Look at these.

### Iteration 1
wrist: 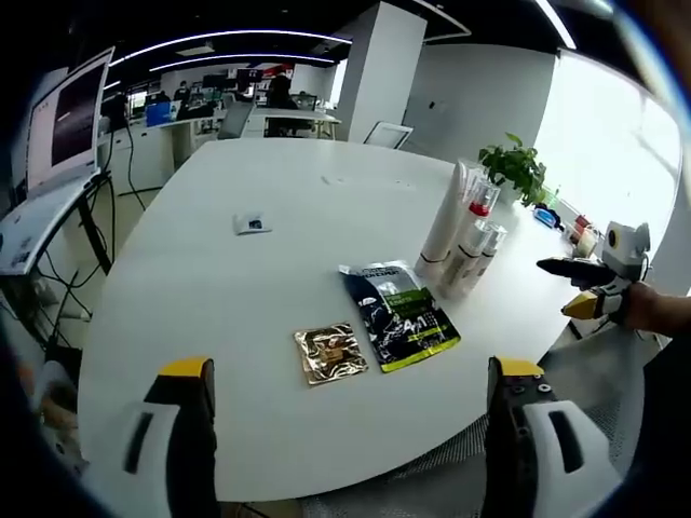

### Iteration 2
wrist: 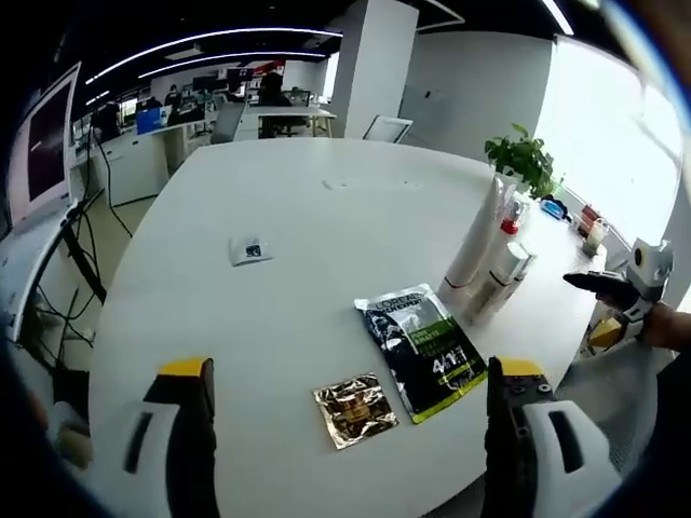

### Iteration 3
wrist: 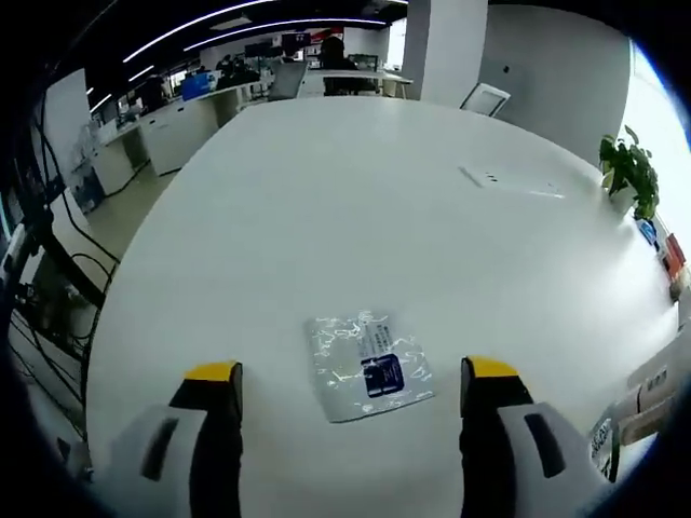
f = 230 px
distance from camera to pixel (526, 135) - 614 millimetres.
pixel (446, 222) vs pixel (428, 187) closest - Pixel (446, 222).
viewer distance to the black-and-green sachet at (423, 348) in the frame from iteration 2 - 235 millimetres.
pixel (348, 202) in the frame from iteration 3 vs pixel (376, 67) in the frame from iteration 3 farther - Pixel (376, 67) in the frame from iteration 3.
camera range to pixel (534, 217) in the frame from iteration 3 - 227 millimetres.
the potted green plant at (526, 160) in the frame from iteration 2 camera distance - 679 millimetres.
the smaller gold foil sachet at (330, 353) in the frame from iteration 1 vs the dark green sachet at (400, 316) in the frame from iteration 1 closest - The smaller gold foil sachet.
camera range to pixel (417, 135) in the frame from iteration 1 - 3073 millimetres.
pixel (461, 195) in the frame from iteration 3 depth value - 239 millimetres.
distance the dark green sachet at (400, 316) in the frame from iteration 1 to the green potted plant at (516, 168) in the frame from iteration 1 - 946 millimetres.
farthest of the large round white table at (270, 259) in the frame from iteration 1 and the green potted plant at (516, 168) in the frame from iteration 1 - The green potted plant.
